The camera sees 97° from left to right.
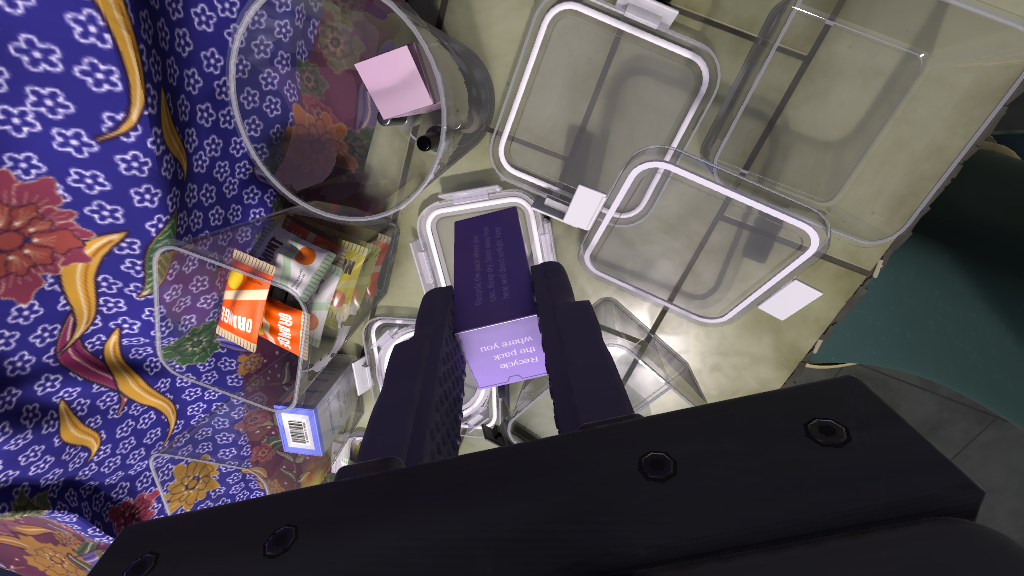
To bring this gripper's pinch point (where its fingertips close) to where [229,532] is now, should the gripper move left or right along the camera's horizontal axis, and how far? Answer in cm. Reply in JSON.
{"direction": "left", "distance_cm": 3.5}

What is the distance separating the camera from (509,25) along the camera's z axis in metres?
0.340

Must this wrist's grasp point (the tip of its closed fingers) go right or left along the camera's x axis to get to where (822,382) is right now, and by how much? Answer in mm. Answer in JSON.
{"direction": "right", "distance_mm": 47}

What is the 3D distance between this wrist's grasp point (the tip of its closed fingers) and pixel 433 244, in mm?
277

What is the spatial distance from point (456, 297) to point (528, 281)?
23 millimetres

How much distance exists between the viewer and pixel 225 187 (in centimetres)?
37.7

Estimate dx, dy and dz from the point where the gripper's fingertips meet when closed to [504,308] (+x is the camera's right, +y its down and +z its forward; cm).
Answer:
(0.2, 0.2, -1.8)

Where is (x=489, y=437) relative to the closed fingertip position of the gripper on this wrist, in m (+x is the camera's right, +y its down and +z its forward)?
(-0.015, 0.128, 0.248)

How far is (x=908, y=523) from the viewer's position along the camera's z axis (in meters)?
0.045

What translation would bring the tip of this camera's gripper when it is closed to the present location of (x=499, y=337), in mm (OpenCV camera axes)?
(1, 11, -18)

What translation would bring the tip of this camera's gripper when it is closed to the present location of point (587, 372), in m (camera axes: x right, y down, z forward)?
(0.020, 0.013, -0.059)

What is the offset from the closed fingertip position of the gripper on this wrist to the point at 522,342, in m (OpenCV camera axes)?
(0.008, 0.012, -0.016)

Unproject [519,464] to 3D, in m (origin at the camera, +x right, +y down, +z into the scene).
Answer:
(0.001, 0.024, 0.062)

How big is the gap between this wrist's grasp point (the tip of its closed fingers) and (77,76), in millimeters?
262

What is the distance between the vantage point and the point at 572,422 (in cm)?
8.4

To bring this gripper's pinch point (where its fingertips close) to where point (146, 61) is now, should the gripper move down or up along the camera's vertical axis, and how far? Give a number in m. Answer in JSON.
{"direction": "up", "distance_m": 0.131}

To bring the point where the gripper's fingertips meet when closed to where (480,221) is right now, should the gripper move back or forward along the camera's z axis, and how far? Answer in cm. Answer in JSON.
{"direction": "forward", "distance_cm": 2.3}

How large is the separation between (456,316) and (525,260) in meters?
0.031

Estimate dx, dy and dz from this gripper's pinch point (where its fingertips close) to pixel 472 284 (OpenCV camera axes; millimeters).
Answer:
(-8, -5, -6)

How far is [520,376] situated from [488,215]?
0.219 feet
